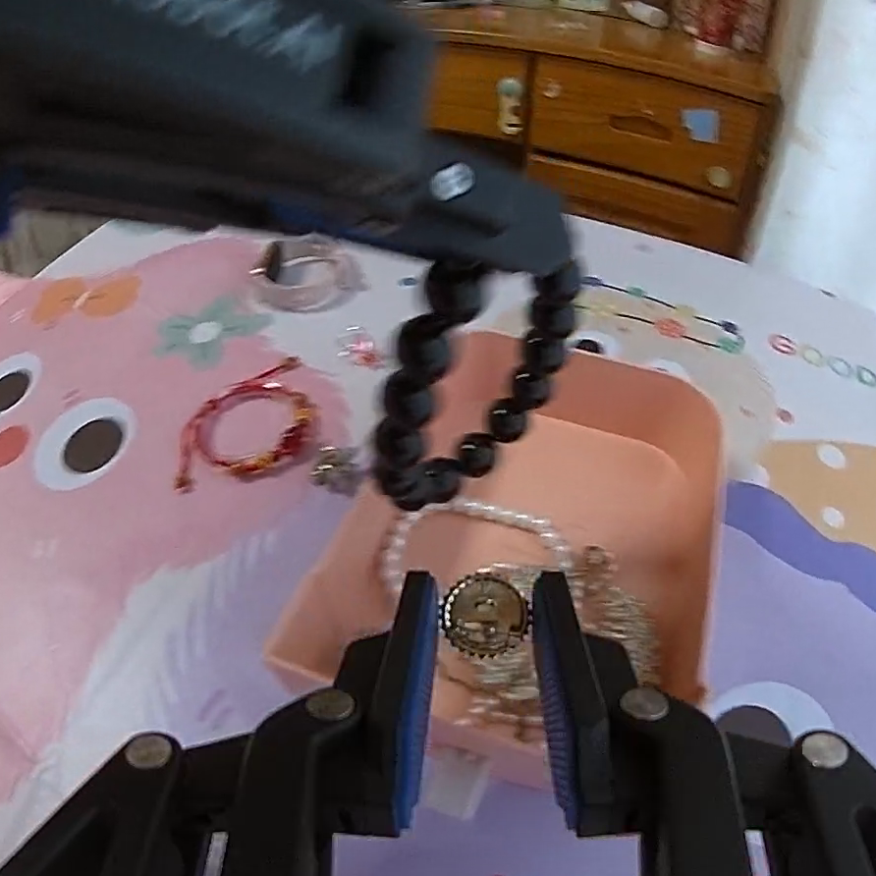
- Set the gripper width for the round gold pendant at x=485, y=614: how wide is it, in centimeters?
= 1.9
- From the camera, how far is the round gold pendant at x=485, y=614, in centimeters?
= 12.7
